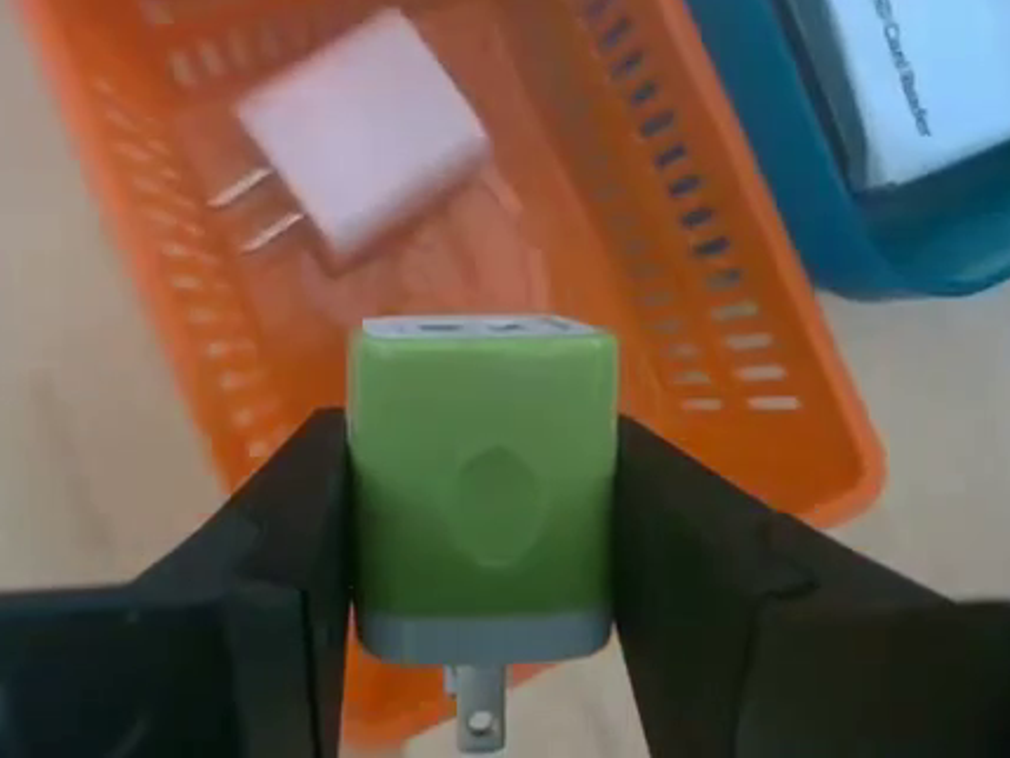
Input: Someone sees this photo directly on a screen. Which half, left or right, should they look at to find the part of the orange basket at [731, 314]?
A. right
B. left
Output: A
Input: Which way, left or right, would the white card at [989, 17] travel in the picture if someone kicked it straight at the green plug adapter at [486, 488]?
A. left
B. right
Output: A
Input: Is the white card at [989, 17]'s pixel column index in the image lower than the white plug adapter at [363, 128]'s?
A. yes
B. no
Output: B
